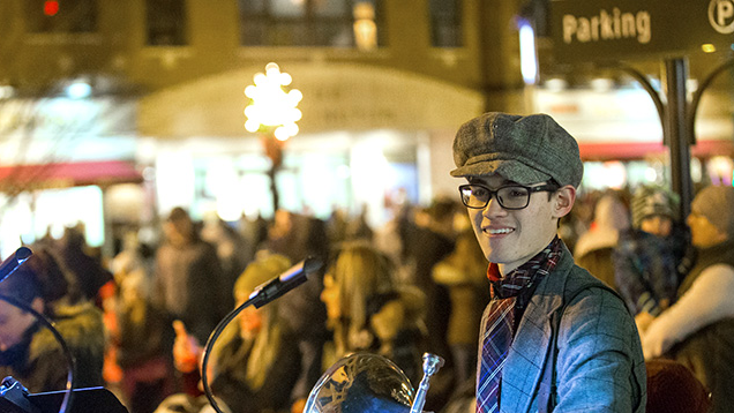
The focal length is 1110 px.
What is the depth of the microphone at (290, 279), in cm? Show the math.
Edges: (251, 302), (322, 260)
Physical size across the view ≈ 17.7 cm
Size in pixels = √((322 − 251)² + (302 − 260)²) = 82 px
Distance from the camera = focal length × physical size ÷ size in pixels = 1110 × 17.7 ÷ 82 = 239.6 cm
